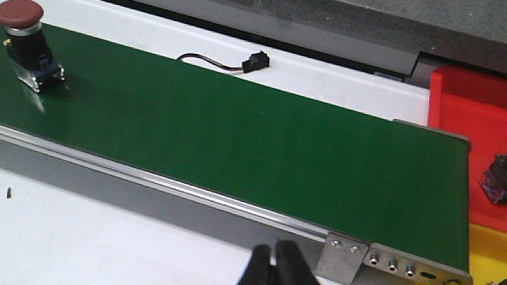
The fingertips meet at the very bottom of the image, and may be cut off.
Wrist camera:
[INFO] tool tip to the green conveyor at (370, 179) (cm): 27.0
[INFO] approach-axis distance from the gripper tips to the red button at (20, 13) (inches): 11.0
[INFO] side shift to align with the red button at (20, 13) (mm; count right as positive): -217
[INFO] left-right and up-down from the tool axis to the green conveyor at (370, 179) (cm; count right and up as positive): [8.2, -7.5]
